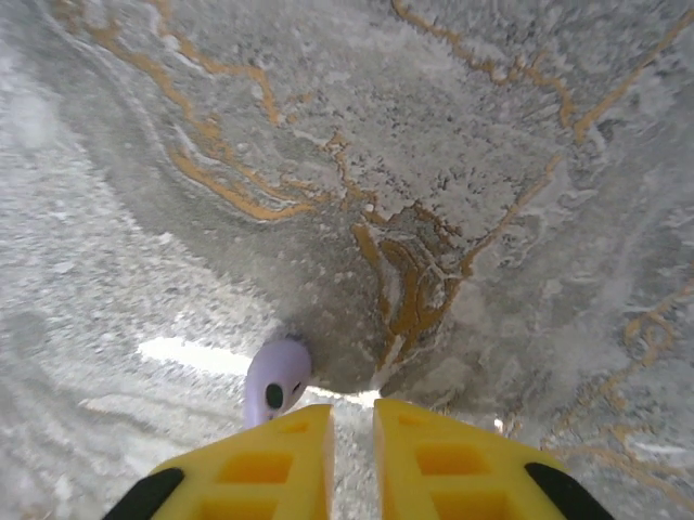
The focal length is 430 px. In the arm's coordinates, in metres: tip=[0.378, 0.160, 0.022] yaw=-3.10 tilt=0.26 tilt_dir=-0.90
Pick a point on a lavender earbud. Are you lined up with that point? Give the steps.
Lavender earbud: at (277, 381)
Spot straight below the gripper: (358, 397)
Gap right in the picture ≈ -0.015 m
Gap up in the picture ≈ 0.012 m
Picture right, in the arm's axes = (cos(yaw), sin(yaw)) = (cos(-3.10), sin(-3.10)) = (-0.999, -0.042)
Picture up, in the arm's axes = (-sin(yaw), cos(yaw)) = (0.042, -0.999)
Move = gap right × picture right + gap up × picture up = -0.015 × (-0.999, -0.042) + 0.012 × (0.042, -0.999) = (0.015, -0.011) m
Target = tip + move = (0.378, 0.160) + (0.015, -0.011) = (0.393, 0.149) m
Length of the move = √(0.015² + (-0.011)²) = 0.019 m
Lined up (within 0.02 m)? 0.019 < 0.02, so yes
